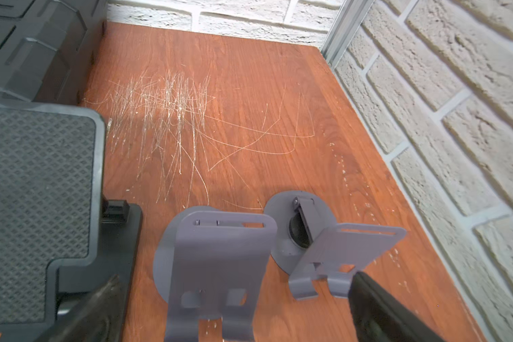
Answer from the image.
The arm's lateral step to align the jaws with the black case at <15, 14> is 19.7 cm left.
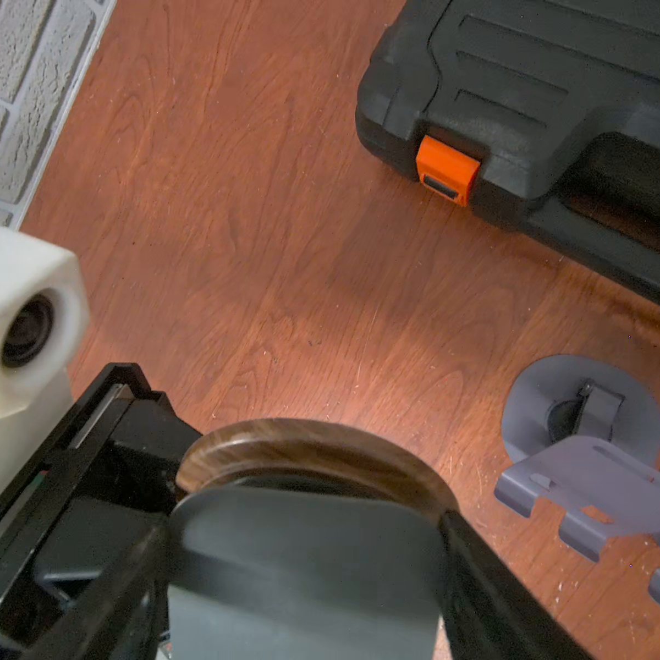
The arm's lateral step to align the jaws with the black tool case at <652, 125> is 15.7 cm right.
